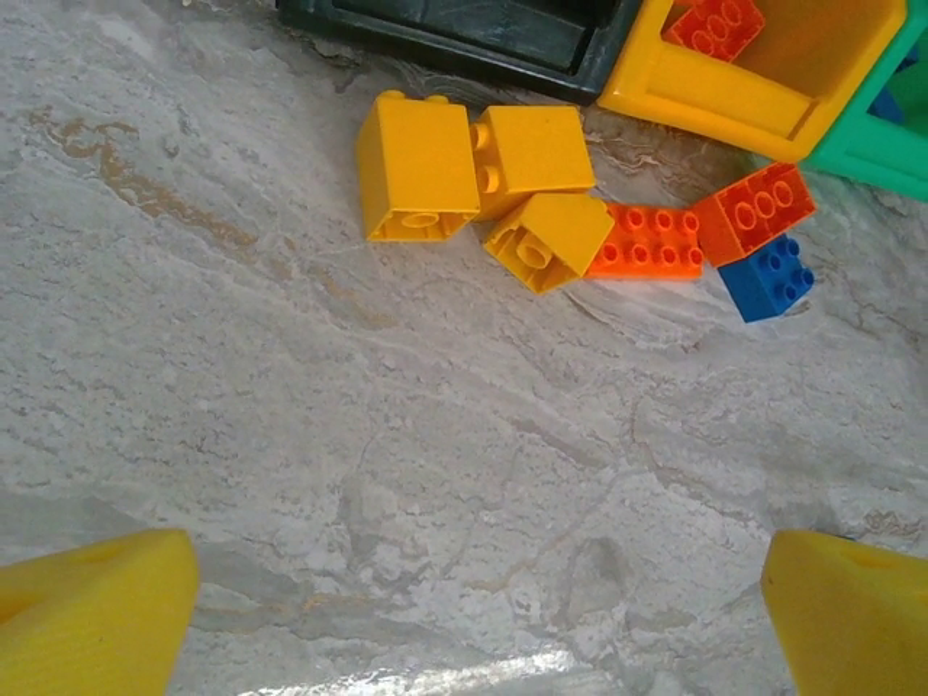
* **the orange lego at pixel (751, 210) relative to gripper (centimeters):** right: 13, up: 2 and forward: 20
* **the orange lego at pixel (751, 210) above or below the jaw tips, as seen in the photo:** above
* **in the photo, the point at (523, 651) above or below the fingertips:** below
